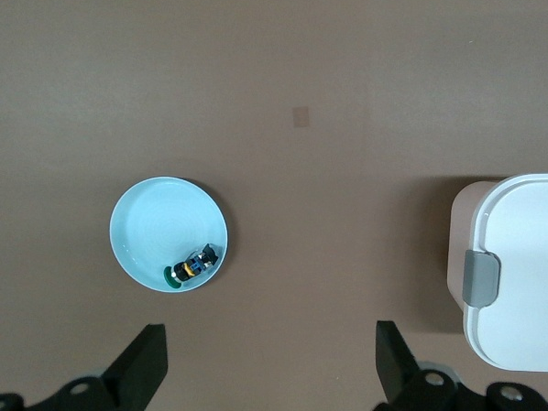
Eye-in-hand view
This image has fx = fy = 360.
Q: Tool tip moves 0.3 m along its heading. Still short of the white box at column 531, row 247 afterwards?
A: No
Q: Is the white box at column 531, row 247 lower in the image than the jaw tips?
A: No
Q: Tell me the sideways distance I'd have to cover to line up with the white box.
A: 0.269 m to the right
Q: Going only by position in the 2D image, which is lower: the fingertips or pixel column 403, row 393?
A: Pixel column 403, row 393
